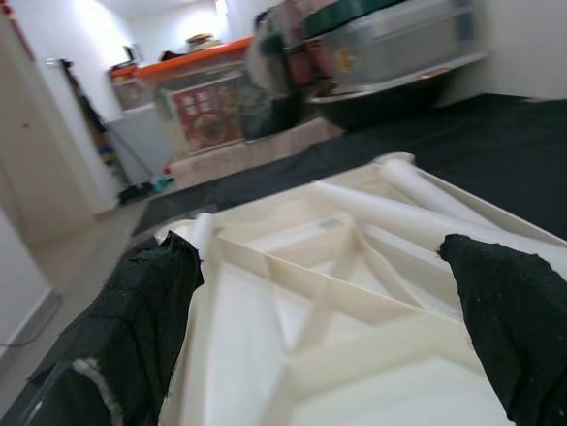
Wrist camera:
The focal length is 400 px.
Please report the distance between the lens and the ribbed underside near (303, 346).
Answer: 28.6 centimeters from the camera.
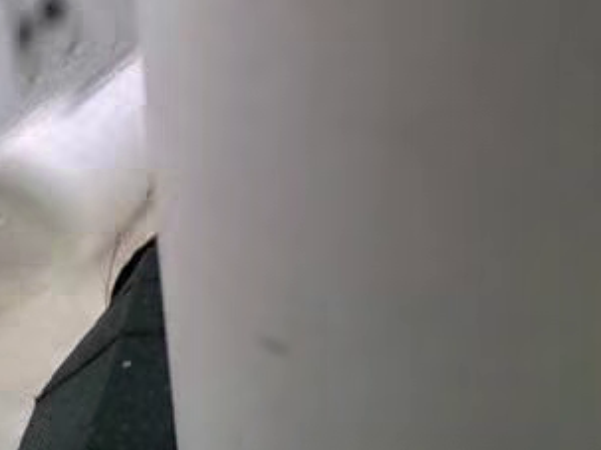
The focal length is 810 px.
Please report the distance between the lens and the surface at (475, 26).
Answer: 4.4 centimeters from the camera.
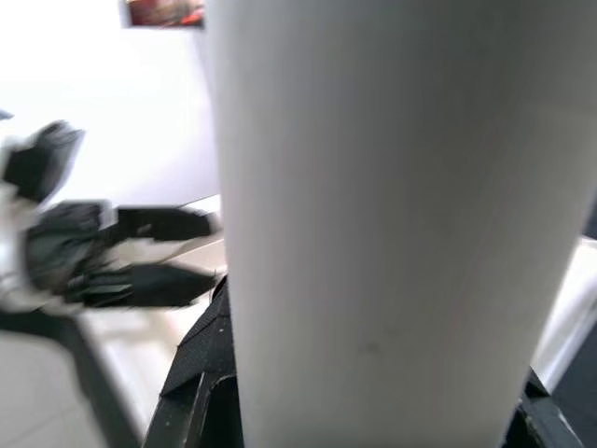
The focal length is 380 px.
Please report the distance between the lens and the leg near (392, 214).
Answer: 4.5 centimeters from the camera.
